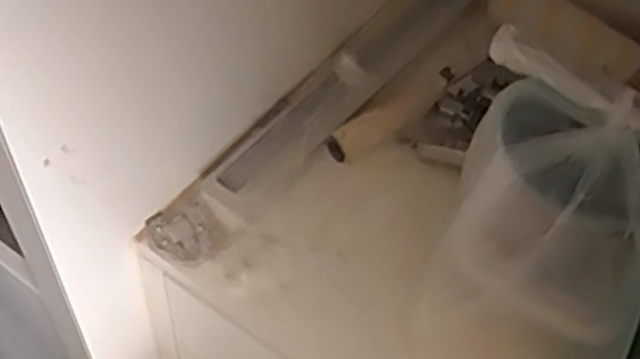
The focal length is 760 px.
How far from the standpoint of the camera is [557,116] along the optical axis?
46.6 cm

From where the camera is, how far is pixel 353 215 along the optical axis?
65.7cm

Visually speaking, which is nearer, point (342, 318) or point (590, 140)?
point (590, 140)

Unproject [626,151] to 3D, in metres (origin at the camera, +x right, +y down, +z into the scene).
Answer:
(0.174, -0.015, 0.436)

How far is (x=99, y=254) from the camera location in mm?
597

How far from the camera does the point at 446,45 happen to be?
76.5 cm

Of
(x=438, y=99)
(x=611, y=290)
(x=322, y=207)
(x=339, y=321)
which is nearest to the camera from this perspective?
(x=611, y=290)

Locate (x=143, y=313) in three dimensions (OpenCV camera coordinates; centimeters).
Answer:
(-16.6, 12.7, 70.6)

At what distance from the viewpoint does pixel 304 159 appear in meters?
0.68

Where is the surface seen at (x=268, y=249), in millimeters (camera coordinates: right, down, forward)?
(-43, 59, 623)

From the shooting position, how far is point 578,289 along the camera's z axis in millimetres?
439

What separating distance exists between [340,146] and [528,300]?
0.26 m

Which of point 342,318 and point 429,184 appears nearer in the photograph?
point 342,318

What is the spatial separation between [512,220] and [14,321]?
2.247ft

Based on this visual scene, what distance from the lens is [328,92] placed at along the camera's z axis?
70.8 centimetres

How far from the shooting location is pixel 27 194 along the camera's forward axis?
1.587 feet

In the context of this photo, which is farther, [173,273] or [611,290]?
[173,273]

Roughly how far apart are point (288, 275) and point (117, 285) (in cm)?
15.0

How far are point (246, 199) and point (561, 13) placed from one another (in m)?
0.37

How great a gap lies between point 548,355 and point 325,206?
0.25 m

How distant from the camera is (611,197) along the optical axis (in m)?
0.43

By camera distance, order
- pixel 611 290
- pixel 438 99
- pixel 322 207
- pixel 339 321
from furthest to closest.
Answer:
pixel 438 99 > pixel 322 207 > pixel 339 321 > pixel 611 290

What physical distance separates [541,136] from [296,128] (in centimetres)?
28.3
